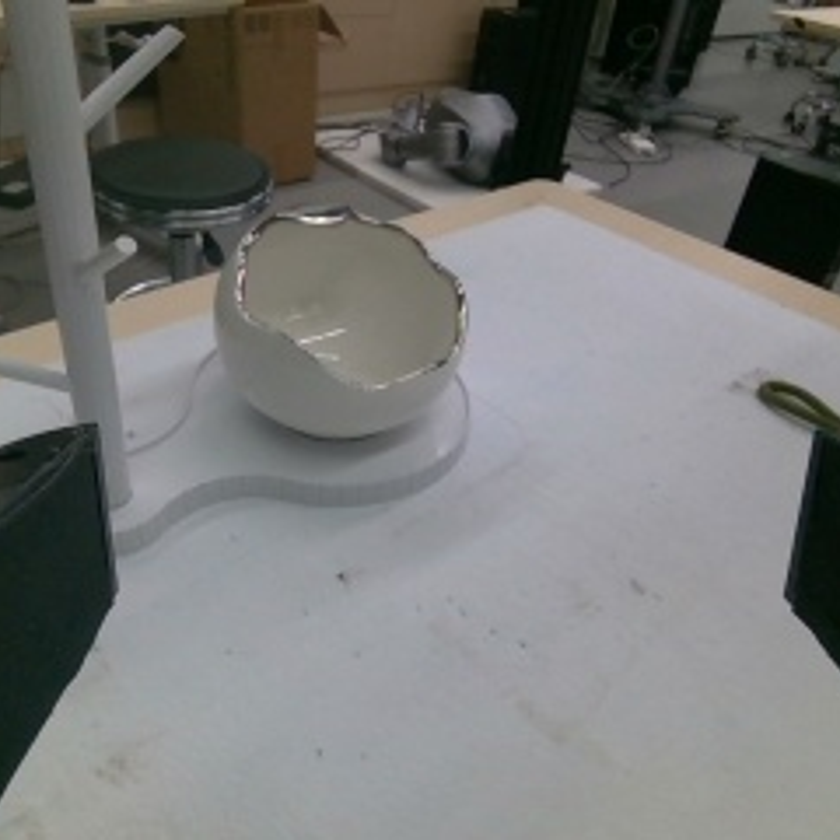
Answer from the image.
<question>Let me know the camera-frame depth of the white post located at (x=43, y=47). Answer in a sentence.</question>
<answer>The white post located at (x=43, y=47) is at a depth of 24.5 centimetres.</answer>
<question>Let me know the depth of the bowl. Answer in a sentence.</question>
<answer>The bowl is at a depth of 45.3 centimetres.</answer>
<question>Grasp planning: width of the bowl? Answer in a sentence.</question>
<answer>Measured across, the bowl comes to 13.0 centimetres.</answer>
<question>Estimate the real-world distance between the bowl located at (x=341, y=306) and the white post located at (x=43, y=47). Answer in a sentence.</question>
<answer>The distance of the bowl located at (x=341, y=306) from the white post located at (x=43, y=47) is about 23.2 centimetres.</answer>
